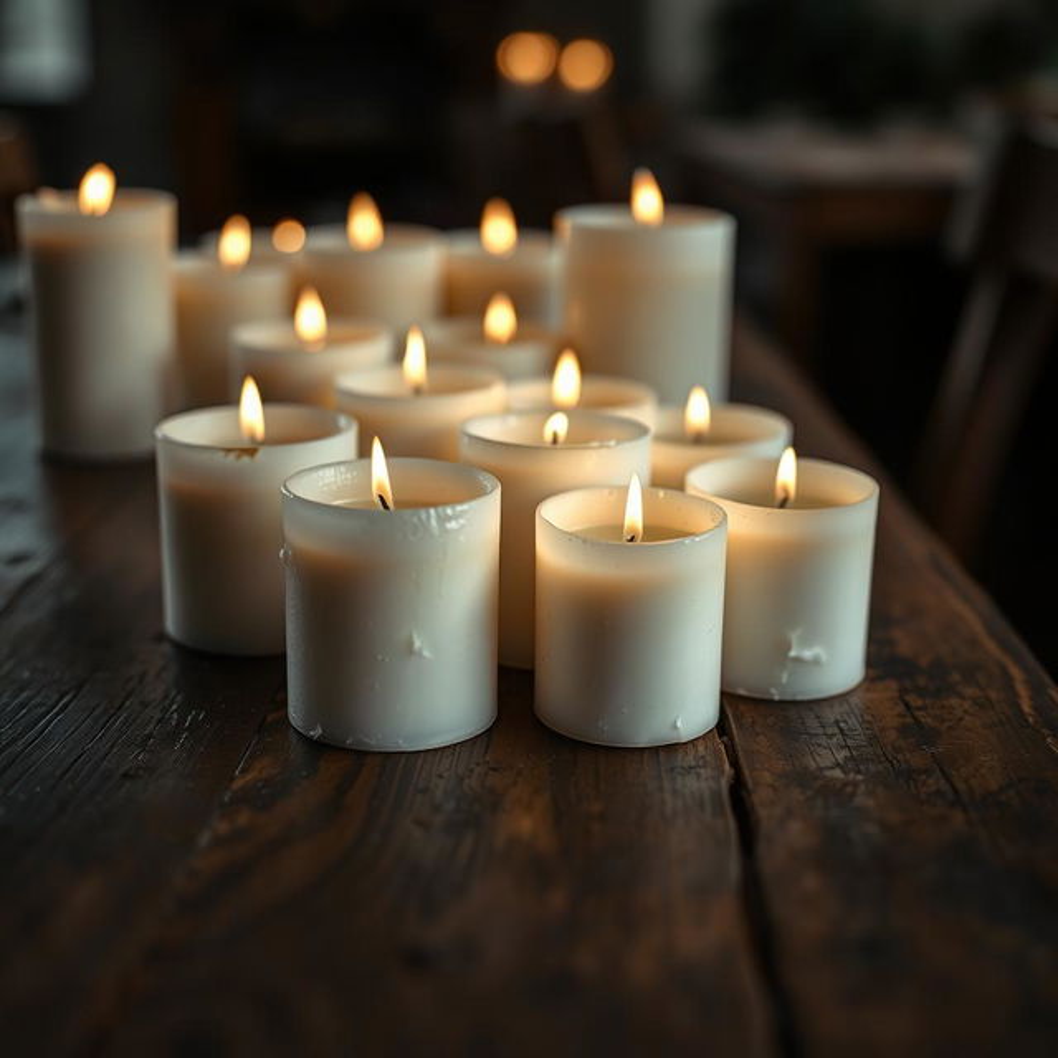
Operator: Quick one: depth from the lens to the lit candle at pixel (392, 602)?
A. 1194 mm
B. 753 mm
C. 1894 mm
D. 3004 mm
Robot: B
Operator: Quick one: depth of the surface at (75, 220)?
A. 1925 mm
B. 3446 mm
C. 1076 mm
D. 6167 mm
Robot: C
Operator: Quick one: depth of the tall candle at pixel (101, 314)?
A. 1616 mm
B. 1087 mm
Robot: B
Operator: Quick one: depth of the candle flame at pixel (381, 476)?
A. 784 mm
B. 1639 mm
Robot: A
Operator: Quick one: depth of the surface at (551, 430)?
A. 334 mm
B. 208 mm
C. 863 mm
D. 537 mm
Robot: C
